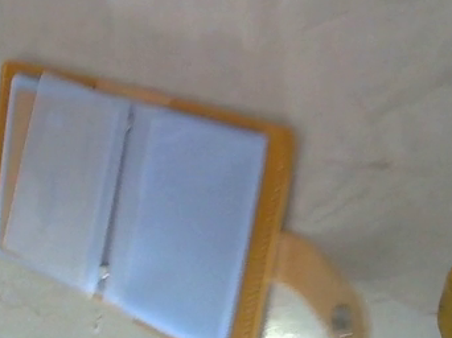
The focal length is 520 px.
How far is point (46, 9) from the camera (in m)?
0.264
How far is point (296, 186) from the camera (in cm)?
20.3
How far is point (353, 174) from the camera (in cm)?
19.2
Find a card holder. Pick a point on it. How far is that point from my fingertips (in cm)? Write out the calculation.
Where the fingertips would meet: pixel (199, 299), depth ~ 9.3 cm
Card holder: pixel (132, 227), depth ~ 23.2 cm
Forward = object depth - fingertip depth = 23.2 - 9.3 = 13.9 cm
Right of the fingertips ~ -2.7 cm
Down from the fingertips ~ 2.1 cm
Total distance = sqrt(forward**2 + right**2 + down**2) = sqrt(13.9**2 + (-2.7)**2 + 2.1**2) = 14.3 cm
